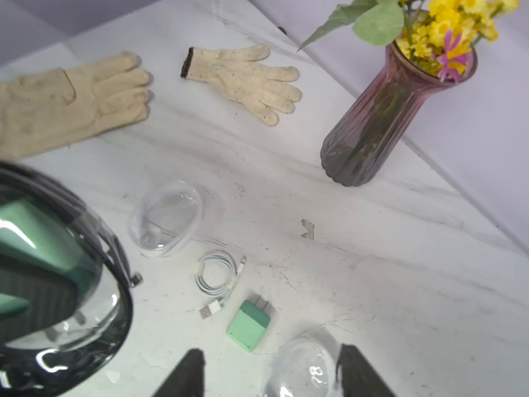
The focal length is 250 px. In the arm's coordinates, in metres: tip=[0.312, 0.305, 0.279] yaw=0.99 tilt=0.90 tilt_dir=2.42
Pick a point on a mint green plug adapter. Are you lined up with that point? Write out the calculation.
Mint green plug adapter: at (245, 331)
Spot straight below the gripper: (235, 346)
Gap right in the picture ≈ 0.010 m
Gap up in the picture ≈ 0.015 m
Picture right, in the arm's axes = (cos(yaw), sin(yaw)) = (cos(0.99), sin(0.99)) = (0.549, 0.836)
Picture up, in the arm's axes = (-sin(yaw), cos(yaw)) = (-0.836, 0.549)
Move = gap right · picture right + gap up · picture up = 0.010 · (0.549, 0.836) + 0.015 · (-0.836, 0.549) = (-0.007, 0.017) m
New position = tip + move = (0.312, 0.305) + (-0.007, 0.017) = (0.305, 0.322) m
Distance to move = √((-0.007)² + 0.017²) = 0.018 m
Lined up (within 0.02 m)? 0.018 < 0.02, so yes
